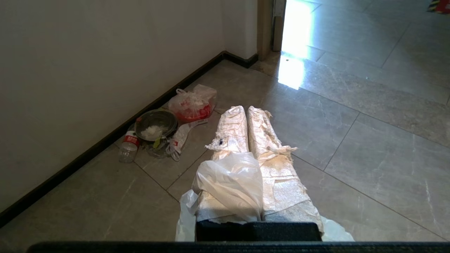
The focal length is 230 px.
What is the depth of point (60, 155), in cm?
85.7
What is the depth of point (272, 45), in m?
1.37
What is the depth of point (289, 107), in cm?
106.8
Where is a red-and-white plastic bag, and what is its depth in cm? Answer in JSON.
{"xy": [192, 104], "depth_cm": 99.7}
